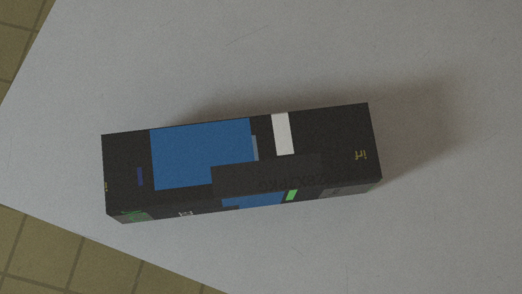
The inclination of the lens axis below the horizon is 74 deg.
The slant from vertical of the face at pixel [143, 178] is 90 deg.
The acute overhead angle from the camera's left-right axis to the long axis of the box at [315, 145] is 8 deg.
